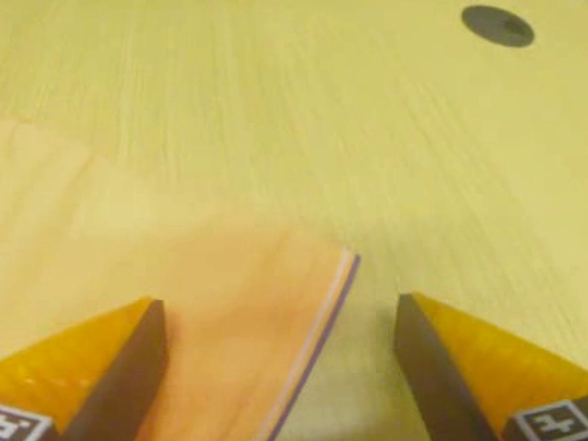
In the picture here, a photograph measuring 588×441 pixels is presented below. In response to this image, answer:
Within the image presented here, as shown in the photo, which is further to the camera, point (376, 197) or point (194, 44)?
point (194, 44)

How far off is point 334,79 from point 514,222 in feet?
0.397

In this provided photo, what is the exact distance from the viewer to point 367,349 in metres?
0.158

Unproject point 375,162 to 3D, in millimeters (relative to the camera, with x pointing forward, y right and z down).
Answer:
(206, 35, -27)

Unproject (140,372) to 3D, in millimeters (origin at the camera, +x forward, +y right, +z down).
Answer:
(124, -41, 50)

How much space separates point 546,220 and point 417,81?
10.9 centimetres

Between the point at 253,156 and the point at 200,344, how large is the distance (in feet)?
0.304

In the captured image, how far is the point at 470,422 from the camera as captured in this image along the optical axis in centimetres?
9.3

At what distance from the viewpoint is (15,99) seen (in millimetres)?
209

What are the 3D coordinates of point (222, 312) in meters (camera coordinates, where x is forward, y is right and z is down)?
(0.161, -0.024, 0.036)

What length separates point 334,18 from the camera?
273 mm

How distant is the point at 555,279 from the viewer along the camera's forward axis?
177 mm

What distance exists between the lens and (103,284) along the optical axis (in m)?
0.161

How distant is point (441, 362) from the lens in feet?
0.385

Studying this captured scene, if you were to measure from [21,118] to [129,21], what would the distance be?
0.103 m

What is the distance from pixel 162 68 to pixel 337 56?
0.095 meters

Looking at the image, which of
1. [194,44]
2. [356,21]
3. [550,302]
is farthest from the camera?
[356,21]

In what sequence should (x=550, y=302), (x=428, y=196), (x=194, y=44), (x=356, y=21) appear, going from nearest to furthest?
(x=550, y=302), (x=428, y=196), (x=194, y=44), (x=356, y=21)

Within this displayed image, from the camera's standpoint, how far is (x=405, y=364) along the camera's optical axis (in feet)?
0.483

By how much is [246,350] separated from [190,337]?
19 mm

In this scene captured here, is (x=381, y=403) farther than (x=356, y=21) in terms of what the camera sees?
No

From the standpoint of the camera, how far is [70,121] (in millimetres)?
204

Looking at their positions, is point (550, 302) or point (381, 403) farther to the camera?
point (550, 302)
